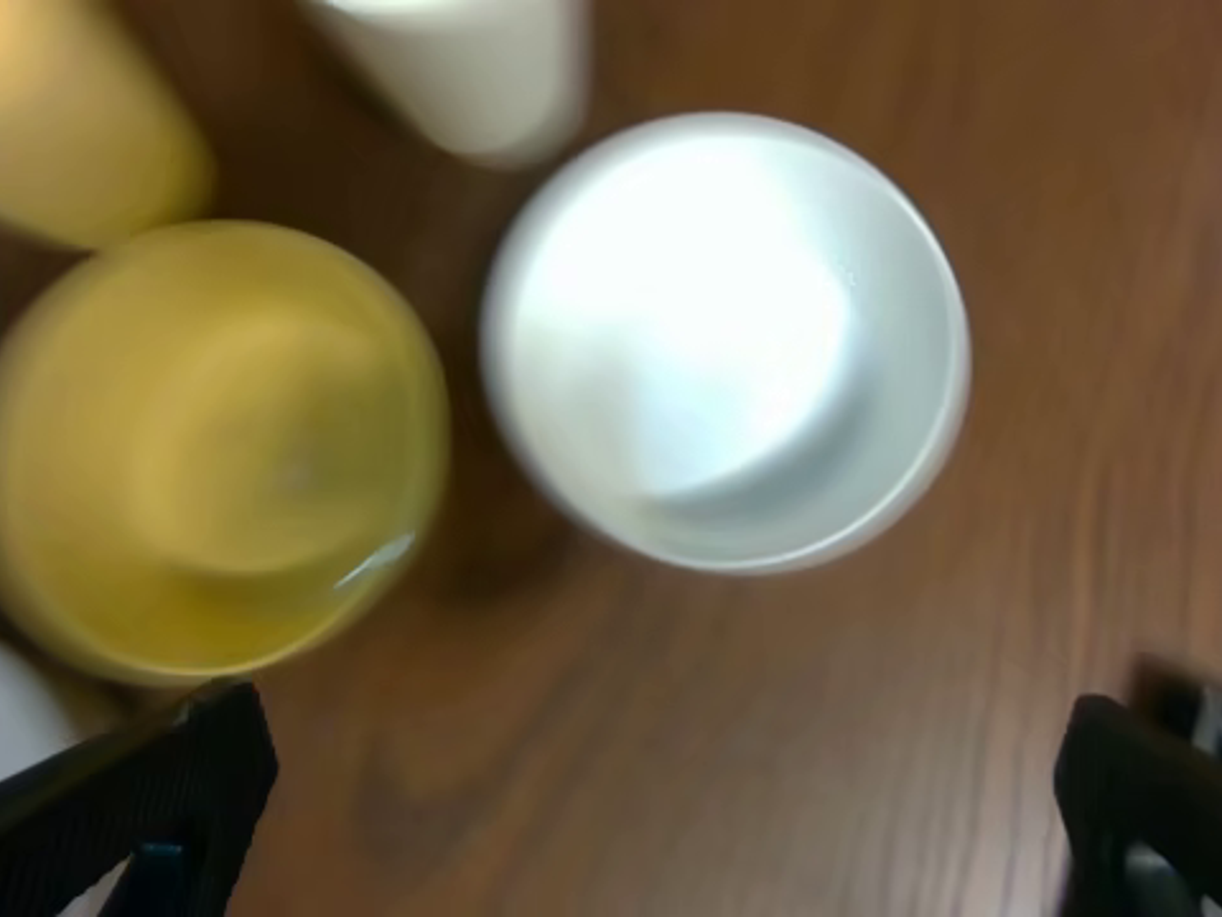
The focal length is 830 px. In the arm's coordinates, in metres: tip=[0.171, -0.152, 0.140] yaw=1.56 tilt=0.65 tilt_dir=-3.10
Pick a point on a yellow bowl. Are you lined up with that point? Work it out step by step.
Yellow bowl: pixel (204, 462)
Spot straight below the gripper: (677, 687)
Offset right in the image ≈ -0.147 m
Offset up in the image ≈ 0.067 m
Image right, in the arm's axes = (cos(yaw), sin(yaw)) = (cos(1.56), sin(1.56)) = (0.011, 1.000)
Image up, in the arm's axes = (-sin(yaw), cos(yaw)) = (-1.000, 0.011)
Move = offset right × image right + offset up × image up = -0.147 × (0.011, 1.000) + 0.067 × (-1.000, 0.011) = (-0.069, -0.146) m
Goal = tip + move = (0.171, -0.152) + (-0.069, -0.146) = (0.102, -0.298) m
Distance to move = √((-0.069)² + (-0.146)²) = 0.161 m
Lined up (within 0.02 m)? 0.161 ≥ 0.02, so no
